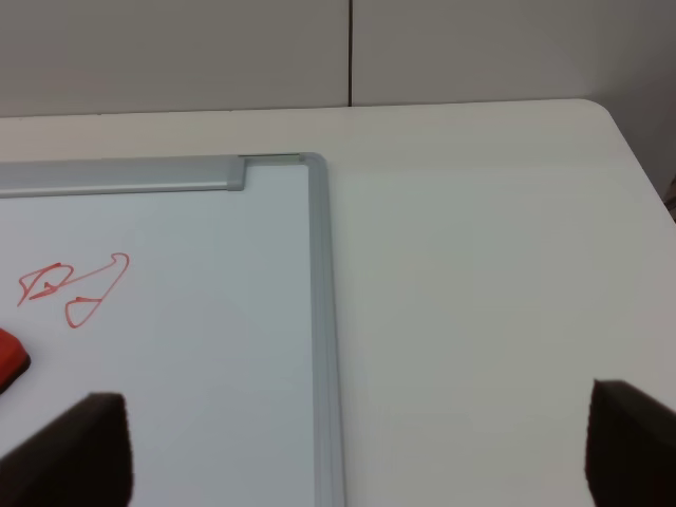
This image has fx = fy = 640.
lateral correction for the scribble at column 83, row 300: Left
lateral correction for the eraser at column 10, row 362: Left
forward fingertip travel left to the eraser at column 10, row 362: 27.8 cm
